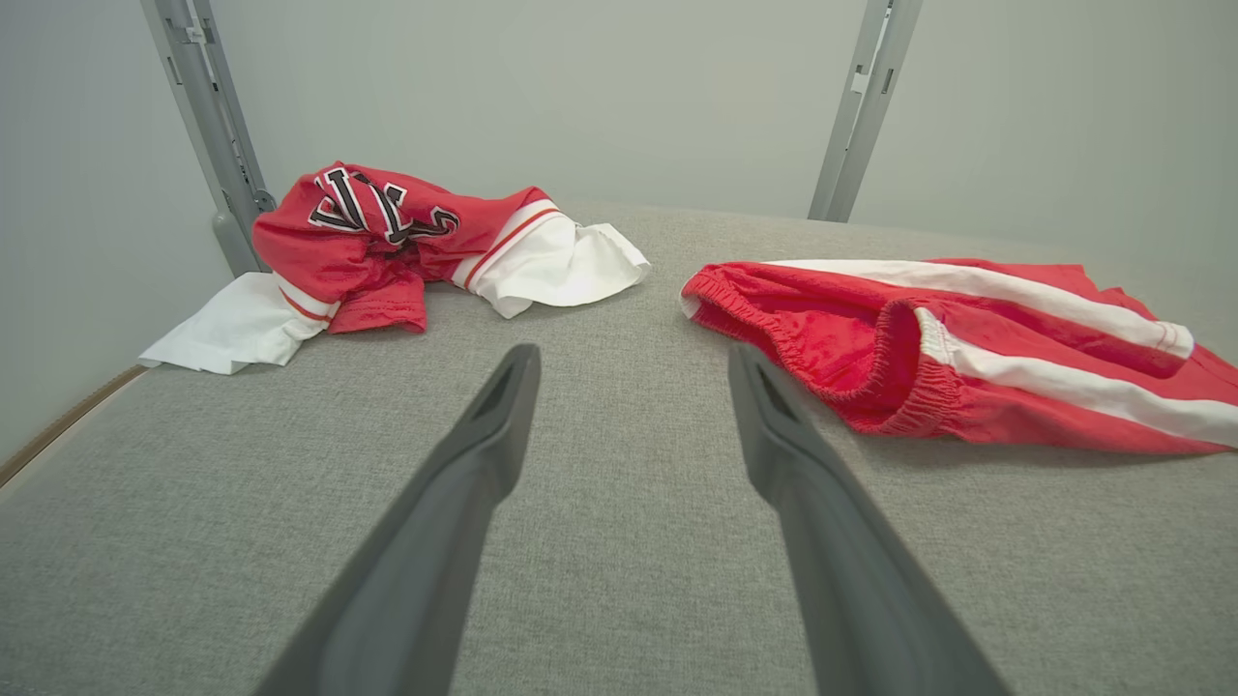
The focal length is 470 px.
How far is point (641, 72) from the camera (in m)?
0.714
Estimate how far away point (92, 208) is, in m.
0.509
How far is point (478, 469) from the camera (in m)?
0.076
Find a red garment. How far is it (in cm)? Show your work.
Pixel: (368, 233)
Opposite edges: (391, 324), (410, 176)
Span in the image = √((410 - 391)² + (324 - 176)²) = 149 px
Actual span ≈ 9.3 cm
Depth = focal length × actual span / span in the image = 470 × 9.3 / 149 = 29.3 cm
